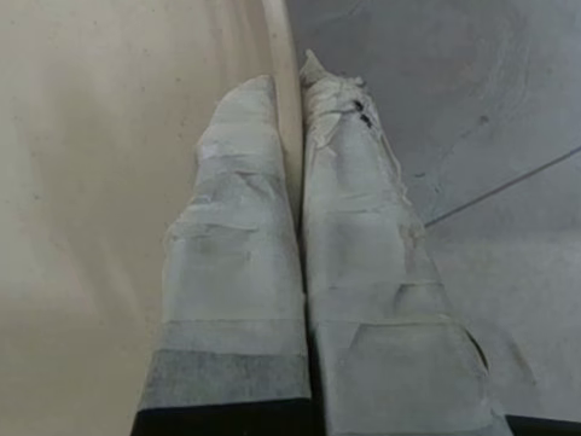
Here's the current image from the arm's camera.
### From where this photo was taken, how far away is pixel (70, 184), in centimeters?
16.8 cm

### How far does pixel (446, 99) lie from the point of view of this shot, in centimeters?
65.8 cm

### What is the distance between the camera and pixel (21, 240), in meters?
0.175 m

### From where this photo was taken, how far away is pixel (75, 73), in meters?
0.162 m

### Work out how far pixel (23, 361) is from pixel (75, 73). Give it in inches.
2.7 in

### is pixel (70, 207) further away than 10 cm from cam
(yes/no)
Yes

